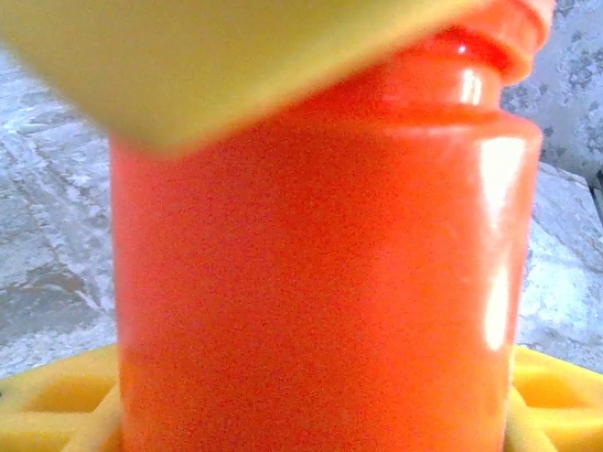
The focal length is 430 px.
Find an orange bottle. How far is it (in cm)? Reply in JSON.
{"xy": [321, 265], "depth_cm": 4.6}
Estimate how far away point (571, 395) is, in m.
0.07
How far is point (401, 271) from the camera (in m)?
0.05
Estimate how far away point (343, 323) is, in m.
0.05
